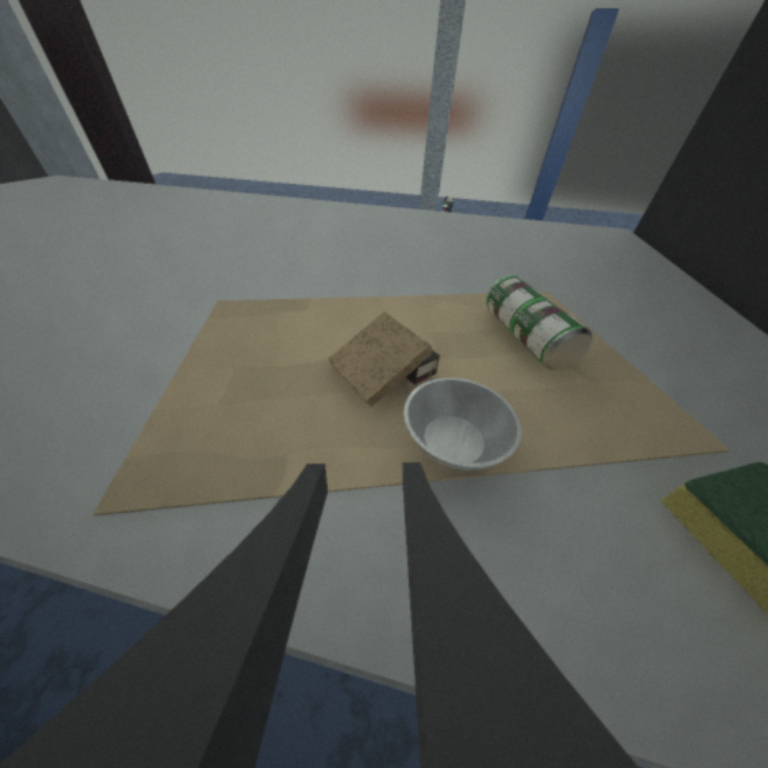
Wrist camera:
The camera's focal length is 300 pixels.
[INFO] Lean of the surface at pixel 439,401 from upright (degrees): 34
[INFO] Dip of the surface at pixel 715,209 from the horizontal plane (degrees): 90
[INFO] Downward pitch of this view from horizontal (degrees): 43
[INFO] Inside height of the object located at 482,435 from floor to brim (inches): 1
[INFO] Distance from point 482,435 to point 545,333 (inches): 5
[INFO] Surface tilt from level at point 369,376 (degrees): 25
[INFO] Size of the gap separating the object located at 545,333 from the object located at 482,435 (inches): 4
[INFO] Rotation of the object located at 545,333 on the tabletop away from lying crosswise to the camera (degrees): 76
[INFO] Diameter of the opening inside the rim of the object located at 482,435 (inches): 3
